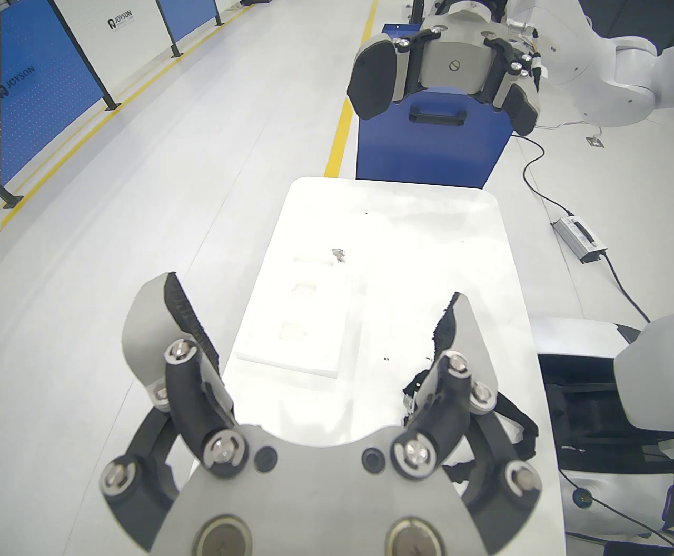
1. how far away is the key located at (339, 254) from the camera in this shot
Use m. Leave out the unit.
0.58
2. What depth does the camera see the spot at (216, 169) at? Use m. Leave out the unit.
1.84
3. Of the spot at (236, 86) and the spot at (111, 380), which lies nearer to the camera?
spot at (111, 380)
